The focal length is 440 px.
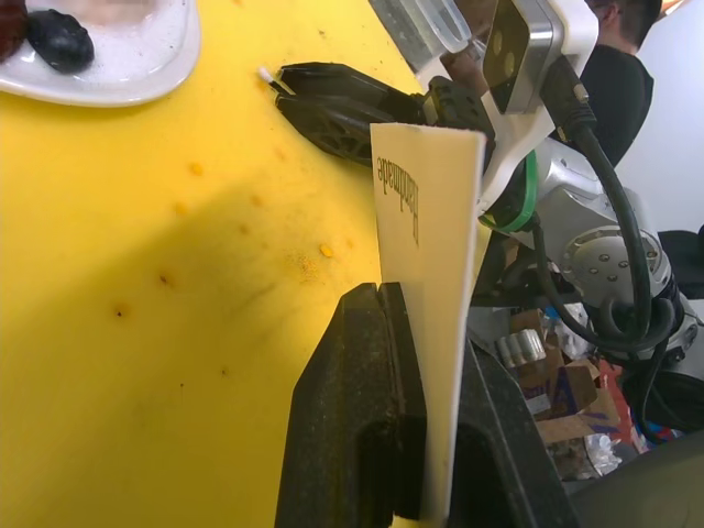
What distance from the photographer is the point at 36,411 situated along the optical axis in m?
0.083

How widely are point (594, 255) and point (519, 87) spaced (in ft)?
0.392

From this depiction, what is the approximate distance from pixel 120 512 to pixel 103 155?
3.55 inches

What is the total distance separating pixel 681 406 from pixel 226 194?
276mm

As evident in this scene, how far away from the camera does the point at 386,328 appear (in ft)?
0.232

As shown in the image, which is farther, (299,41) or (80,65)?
(299,41)

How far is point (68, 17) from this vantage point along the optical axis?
0.104 meters

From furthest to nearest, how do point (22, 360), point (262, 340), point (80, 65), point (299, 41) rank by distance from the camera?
1. point (299, 41)
2. point (262, 340)
3. point (80, 65)
4. point (22, 360)

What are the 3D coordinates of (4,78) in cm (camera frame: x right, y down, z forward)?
(-7.6, -4.1, 9.3)

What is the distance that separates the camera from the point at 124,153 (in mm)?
125

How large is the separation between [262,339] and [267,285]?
0.068 ft

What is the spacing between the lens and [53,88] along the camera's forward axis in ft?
0.329

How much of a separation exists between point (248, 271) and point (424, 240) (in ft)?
0.300

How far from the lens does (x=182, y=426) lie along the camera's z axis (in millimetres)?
103

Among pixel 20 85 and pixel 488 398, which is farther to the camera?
pixel 20 85

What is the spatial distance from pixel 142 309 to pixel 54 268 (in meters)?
0.021

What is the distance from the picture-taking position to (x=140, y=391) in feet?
0.324

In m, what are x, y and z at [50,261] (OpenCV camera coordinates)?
(-0.069, -0.001, 0.097)

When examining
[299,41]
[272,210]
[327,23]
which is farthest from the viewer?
[327,23]

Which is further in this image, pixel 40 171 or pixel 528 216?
pixel 528 216

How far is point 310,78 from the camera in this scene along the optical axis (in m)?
0.203

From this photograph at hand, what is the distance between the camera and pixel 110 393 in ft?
0.308

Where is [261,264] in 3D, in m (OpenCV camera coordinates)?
(-0.032, 0.000, 0.147)
